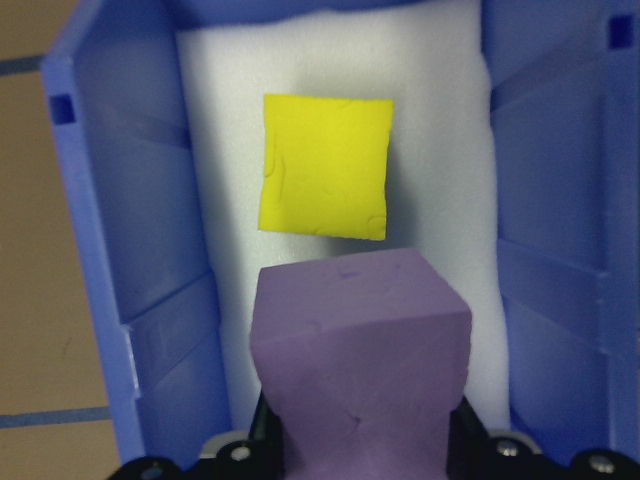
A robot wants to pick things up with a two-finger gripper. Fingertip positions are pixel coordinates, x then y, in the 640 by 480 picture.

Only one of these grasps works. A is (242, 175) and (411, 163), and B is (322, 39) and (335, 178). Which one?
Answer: A

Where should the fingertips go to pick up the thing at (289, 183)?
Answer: [[250, 165], [403, 174]]

